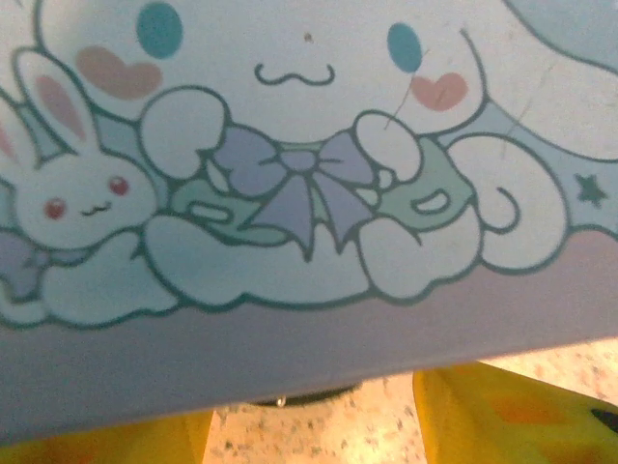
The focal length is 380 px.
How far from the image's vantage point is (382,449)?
116 mm

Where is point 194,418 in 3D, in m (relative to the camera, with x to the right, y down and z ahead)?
(-0.024, 0.039, 0.078)

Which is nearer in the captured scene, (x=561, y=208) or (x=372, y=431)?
(x=561, y=208)

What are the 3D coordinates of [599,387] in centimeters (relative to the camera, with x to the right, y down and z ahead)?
(10.9, 5.8, 14.0)

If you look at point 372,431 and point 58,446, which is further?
point 372,431

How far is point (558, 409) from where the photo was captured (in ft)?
0.207

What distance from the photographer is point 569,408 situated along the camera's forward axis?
0.206 ft

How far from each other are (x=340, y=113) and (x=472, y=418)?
54 millimetres

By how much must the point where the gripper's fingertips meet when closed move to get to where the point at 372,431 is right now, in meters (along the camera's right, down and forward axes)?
(0.018, 0.028, 0.023)

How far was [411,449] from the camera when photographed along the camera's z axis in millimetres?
118

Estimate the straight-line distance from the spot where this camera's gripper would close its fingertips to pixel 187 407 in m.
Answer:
0.043

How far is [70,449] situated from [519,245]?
0.255ft

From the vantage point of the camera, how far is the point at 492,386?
71 millimetres

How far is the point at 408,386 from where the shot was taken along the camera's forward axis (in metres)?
0.122

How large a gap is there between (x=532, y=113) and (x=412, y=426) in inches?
4.00

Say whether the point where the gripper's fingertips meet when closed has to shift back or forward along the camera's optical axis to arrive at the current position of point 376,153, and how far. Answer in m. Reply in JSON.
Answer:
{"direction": "back", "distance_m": 0.036}

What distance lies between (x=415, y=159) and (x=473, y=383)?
45 mm

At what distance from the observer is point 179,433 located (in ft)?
0.230

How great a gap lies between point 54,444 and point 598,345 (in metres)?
0.174

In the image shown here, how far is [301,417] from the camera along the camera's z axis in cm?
11.2

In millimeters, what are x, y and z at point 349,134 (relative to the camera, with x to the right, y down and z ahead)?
(6, -14, 56)

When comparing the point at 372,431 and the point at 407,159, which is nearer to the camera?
the point at 407,159

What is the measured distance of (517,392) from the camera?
0.228 feet

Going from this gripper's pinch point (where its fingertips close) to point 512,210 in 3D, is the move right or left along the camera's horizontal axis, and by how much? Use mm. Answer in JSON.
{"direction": "right", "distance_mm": 30}
